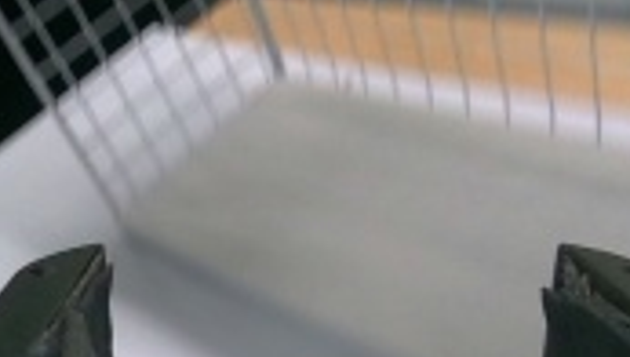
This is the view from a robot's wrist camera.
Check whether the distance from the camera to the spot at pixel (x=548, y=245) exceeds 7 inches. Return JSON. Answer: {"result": true}
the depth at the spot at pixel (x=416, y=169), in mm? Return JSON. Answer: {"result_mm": 420}
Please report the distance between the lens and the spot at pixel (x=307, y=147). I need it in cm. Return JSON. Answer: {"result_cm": 46.6}
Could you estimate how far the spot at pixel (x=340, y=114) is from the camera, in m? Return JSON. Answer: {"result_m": 0.482}
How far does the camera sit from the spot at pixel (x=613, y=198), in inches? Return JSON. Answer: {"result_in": 14.3}
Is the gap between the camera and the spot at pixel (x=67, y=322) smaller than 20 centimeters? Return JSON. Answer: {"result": true}
